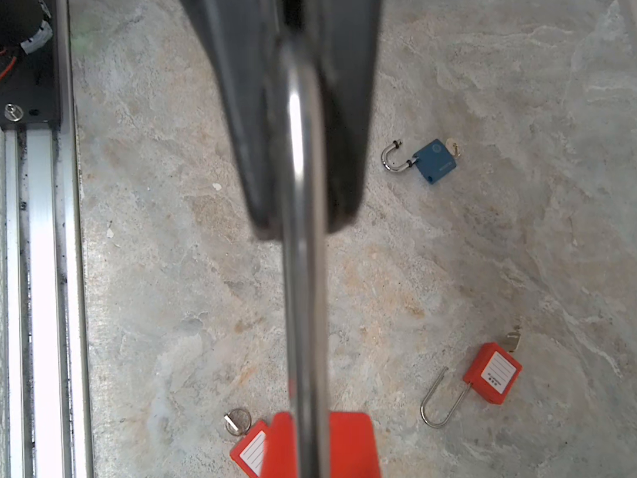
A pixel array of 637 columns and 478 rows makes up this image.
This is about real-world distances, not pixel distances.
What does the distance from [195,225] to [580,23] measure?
22.58 inches

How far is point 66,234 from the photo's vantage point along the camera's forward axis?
371mm

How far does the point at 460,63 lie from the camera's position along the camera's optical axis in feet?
1.718

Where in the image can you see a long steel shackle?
(303, 284)

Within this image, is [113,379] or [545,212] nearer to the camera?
[113,379]

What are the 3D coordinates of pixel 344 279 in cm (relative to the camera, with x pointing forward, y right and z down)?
(40.9, 2.6, 4.2)

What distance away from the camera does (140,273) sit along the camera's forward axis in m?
0.373

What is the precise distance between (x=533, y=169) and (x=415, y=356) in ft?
0.874

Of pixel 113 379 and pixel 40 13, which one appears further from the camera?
pixel 40 13

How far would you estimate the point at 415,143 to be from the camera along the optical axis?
1.561ft

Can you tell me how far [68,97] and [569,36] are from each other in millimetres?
617

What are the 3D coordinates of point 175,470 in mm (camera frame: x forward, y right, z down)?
(325, -126, 191)

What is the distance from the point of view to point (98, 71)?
0.430 metres

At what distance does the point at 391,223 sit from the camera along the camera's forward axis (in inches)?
17.26

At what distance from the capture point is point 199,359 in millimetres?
358

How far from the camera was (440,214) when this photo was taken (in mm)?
453

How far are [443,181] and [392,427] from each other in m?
0.261

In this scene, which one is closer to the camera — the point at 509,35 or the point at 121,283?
the point at 121,283
